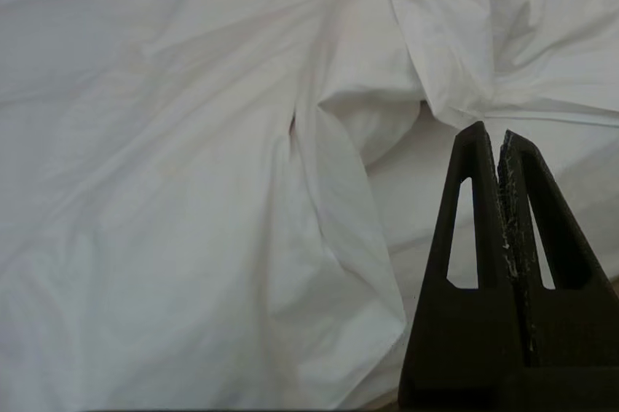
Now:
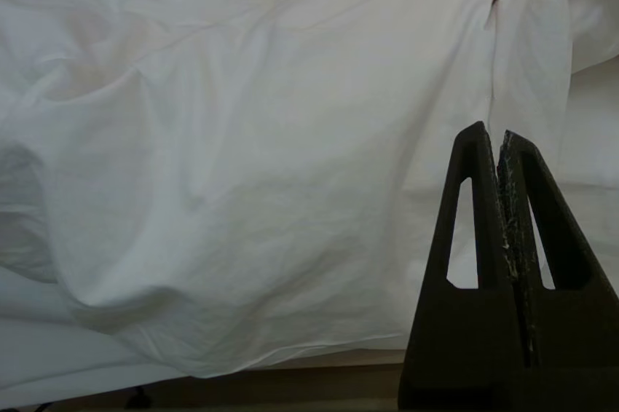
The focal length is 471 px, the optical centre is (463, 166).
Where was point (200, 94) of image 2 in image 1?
[47, 325]
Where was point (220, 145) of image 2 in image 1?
[87, 364]
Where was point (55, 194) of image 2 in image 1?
out of view
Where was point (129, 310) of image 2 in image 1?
out of view
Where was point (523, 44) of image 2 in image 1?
[323, 172]
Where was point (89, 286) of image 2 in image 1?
out of view
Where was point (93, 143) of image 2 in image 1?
out of view
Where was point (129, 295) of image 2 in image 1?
out of view
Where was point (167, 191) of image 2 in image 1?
out of view
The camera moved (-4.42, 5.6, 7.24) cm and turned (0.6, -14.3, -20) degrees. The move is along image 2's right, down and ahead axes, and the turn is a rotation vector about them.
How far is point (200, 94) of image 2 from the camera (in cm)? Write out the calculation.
Match in image 1: (47, 325)
Lens distortion: small
Corrected for the turn = (47, 325) rotated by (-0.6, 14.3, 20) degrees = (196, 195)
Parallax in y = 195 - 94 = 101 px
Pixels from centre = 195 - 166 = 29 px
Depth = (focal length * move down - pixels from centre * move ahead) / parallax = (471 * 5.6 - 29 * 7.24) / 101 = (2637.6 - 209.96) / 101 = 2427.64 / 101 = 24.0 cm
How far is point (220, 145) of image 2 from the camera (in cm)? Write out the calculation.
Match in image 1: (87, 364)
Lens distortion: small
Corrected for the turn = (87, 364) rotated by (-0.6, 14.3, 20) degrees = (212, 238)
Parallax in y = 238 - 145 = 93 px
Pixels from centre = 238 - 166 = 72 px
Depth = (focal length * move down - pixels from centre * move ahead) / parallax = (471 * 5.6 - 72 * 7.24) / 93 = (2637.6 - 521.28) / 93 = 2116.32 / 93 = 22.8 cm
